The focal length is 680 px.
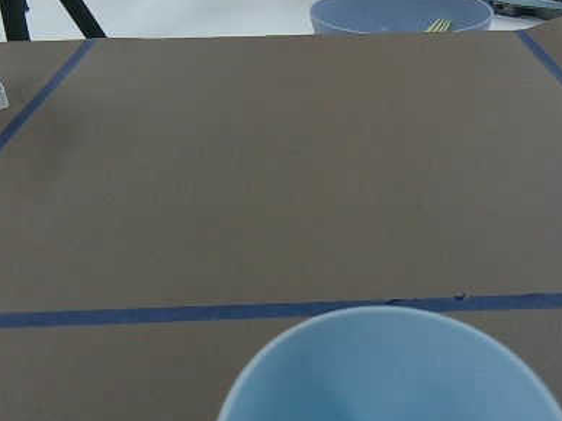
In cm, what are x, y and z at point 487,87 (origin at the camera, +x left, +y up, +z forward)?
(-15.7, 9.4, 50.5)

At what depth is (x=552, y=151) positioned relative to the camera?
16.23 inches

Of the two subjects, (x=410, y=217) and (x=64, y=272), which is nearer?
(x=64, y=272)

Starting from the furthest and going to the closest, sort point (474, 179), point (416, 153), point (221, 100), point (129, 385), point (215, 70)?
point (215, 70) → point (221, 100) → point (416, 153) → point (474, 179) → point (129, 385)

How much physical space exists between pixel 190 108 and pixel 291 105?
73 mm

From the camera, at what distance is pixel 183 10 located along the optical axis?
1105mm

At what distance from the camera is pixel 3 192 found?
402 mm

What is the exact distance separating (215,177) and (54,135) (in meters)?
0.132

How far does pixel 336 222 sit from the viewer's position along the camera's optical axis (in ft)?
1.167

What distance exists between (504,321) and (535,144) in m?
0.179

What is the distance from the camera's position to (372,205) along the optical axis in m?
0.368

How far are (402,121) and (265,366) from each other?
1.043 ft

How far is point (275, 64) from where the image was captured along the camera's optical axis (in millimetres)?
569

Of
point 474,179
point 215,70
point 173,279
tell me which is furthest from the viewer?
point 215,70

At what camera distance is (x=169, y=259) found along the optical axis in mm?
336

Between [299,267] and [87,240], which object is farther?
[87,240]

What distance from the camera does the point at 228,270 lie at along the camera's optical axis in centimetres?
32.5

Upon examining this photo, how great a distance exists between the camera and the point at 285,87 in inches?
20.58

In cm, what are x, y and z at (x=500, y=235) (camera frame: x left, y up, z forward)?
(-11.2, -1.3, 33.6)

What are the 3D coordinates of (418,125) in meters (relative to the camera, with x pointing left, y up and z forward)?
(-0.094, 0.058, 0.453)

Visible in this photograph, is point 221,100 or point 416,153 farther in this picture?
point 221,100

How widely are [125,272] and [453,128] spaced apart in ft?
0.787

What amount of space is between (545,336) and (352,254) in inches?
3.90
